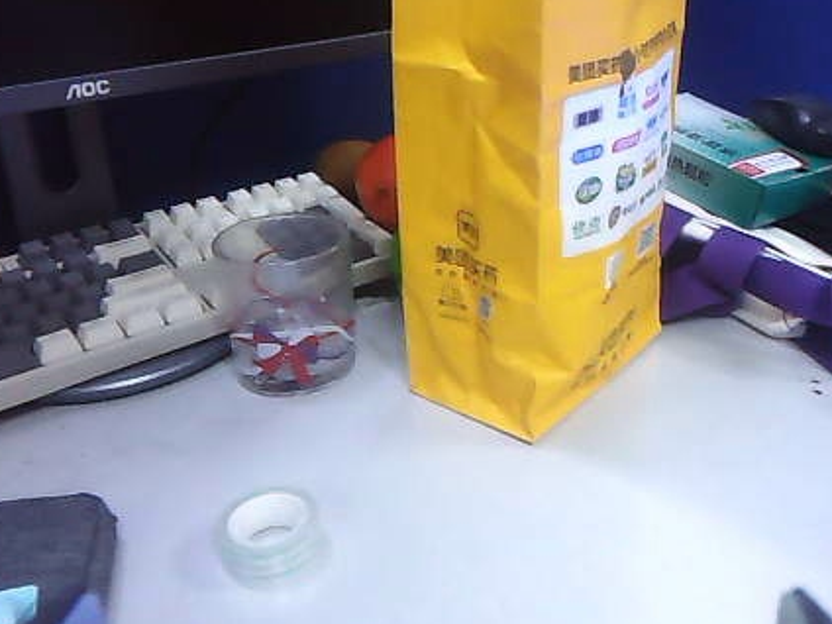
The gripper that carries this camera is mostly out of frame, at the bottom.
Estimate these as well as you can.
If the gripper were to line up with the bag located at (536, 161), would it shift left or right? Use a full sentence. With respect to the fingers, the bag located at (536, 161) is located on the right.
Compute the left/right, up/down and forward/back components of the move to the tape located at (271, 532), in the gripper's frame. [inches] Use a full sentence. The fingertips will meet the tape located at (271, 532) after a gripper-frame move of 4.4 inches to the left, 9.8 inches down and 9.5 inches forward.
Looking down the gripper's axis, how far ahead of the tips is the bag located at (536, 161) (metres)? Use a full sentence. The approach depth from the fingertips to the bag located at (536, 161) is about 0.320 metres.
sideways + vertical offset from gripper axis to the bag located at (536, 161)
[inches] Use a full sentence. To center the bag located at (536, 161) on the tool axis, the gripper moves 0.5 inches to the right and 3.5 inches down.
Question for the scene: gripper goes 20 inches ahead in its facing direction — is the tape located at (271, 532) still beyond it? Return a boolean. False
